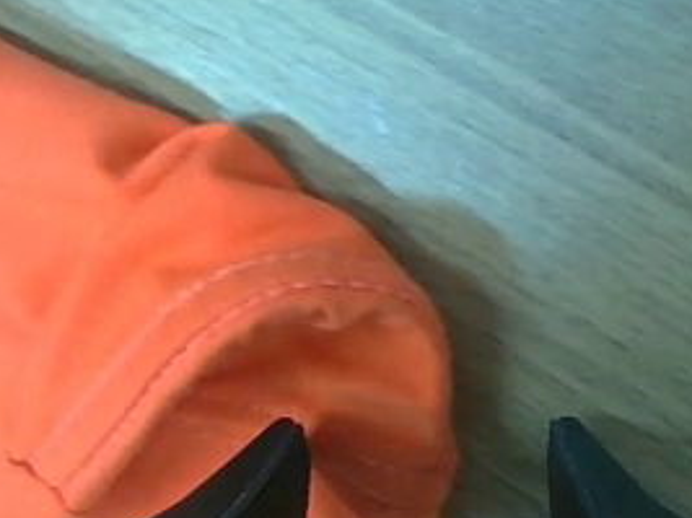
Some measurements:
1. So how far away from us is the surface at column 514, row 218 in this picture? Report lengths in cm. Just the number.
14.4
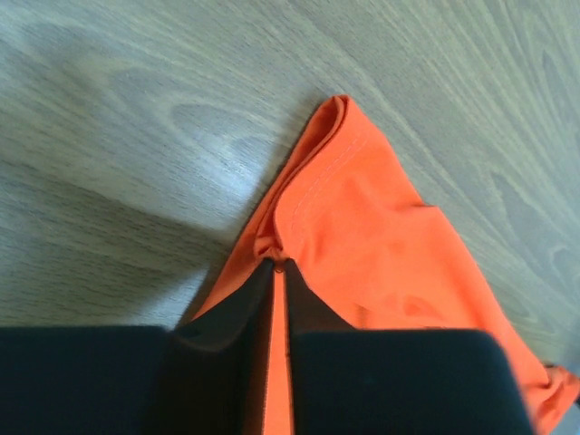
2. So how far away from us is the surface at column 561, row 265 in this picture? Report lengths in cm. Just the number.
40.3
